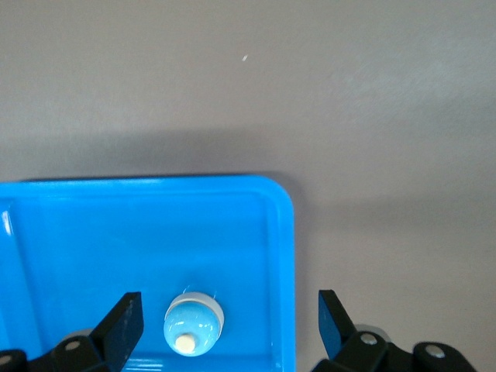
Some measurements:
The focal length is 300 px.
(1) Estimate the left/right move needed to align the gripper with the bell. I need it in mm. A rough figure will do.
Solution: 45 left
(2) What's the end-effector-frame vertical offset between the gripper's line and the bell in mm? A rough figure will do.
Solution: 94 down
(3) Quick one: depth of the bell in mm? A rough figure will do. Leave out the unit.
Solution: 297
